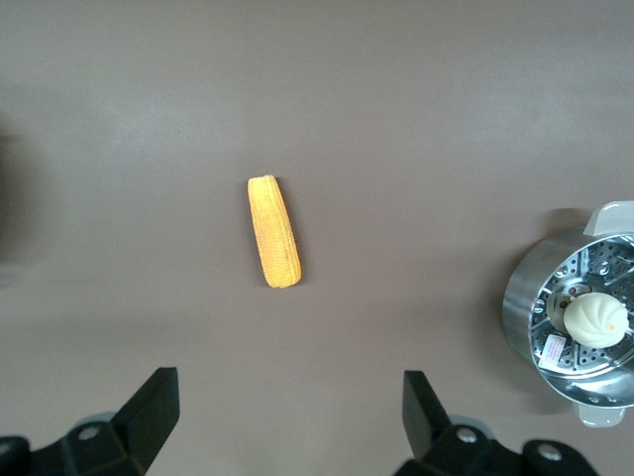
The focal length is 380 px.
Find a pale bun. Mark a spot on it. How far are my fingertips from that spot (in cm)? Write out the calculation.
Where the fingertips would meet: pixel (294, 379), depth: about 16.4 cm
Pale bun: pixel (594, 316), depth: about 52.8 cm
Forward = object depth - fingertip depth = 52.8 - 16.4 = 36.4 cm
Right of the fingertips: about 39.4 cm
Down from the fingertips: about 4.8 cm
Distance = sqrt(forward^2 + right^2 + down^2) = sqrt(36.4^2 + 39.4^2 + 4.8^2) = 53.9 cm
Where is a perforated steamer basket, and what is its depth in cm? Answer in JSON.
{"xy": [525, 306], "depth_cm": 50.9}
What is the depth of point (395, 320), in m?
0.571
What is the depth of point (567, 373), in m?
0.585
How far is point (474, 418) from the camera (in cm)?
59.8
